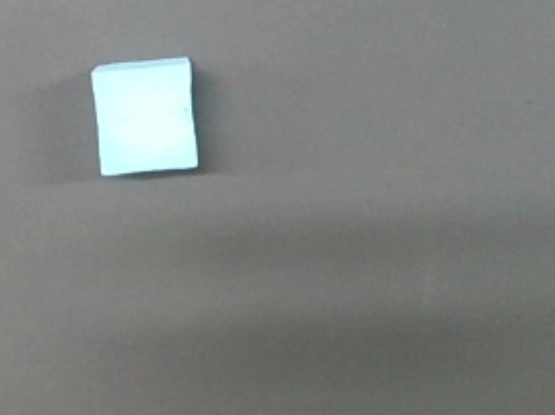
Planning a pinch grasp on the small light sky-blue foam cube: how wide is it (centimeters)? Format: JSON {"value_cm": 5.5}
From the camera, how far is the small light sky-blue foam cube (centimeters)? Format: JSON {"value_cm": 45.5}
